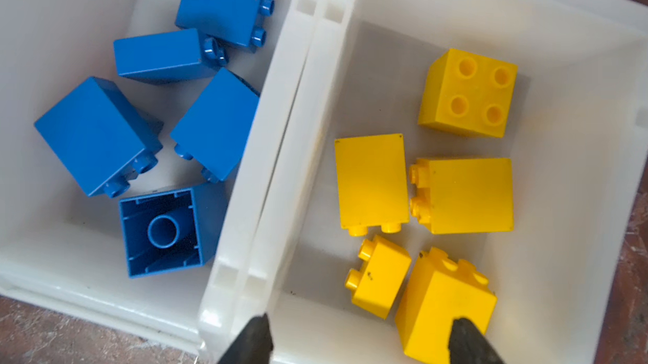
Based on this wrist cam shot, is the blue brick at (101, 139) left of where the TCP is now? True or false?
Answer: True
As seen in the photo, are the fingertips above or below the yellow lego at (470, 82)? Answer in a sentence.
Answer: The fingertips appear below the yellow lego at (470, 82) in the photo.
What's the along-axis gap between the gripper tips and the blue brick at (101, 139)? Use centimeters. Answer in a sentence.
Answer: The axial distance from the jaws to the blue brick at (101, 139) is 7.5 centimeters.
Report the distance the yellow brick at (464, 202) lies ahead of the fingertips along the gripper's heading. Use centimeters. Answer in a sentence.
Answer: Ignoring sideways offset, the yellow brick at (464, 202) is ahead of the fingertips along the tool axis by 7.1 centimeters.
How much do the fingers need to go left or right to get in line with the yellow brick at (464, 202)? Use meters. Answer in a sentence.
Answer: Compared with the fingertips, the yellow brick at (464, 202) sits off to the side by 0.052 meters right.
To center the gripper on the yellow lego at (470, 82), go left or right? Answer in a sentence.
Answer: To bring the tool in line with the yellow lego at (470, 82), nudge it right.
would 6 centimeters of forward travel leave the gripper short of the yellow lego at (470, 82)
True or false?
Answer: True
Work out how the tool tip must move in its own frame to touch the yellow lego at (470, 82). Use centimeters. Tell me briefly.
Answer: Shift 5.3 centimeters right, 3.5 centimeters up and 8.7 centimeters forward.
